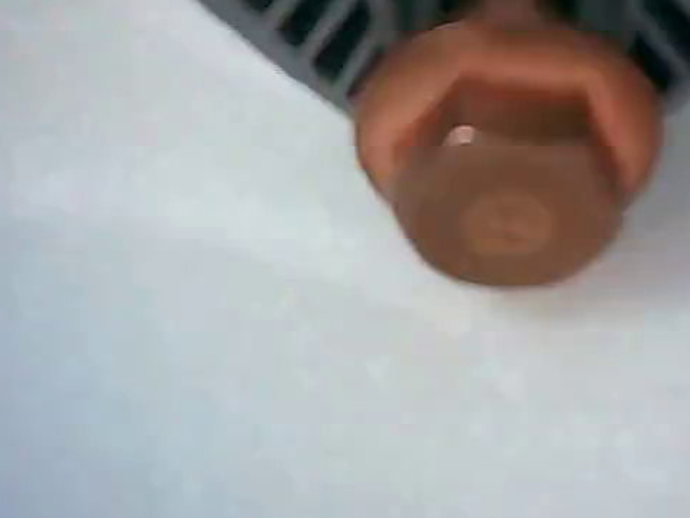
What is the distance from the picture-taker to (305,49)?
2.99 inches

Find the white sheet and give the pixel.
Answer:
[171,444]

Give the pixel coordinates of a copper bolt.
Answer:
[505,184]

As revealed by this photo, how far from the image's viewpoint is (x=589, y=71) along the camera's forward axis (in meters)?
0.071

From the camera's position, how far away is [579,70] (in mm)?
70

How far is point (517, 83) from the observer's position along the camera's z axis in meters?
0.070
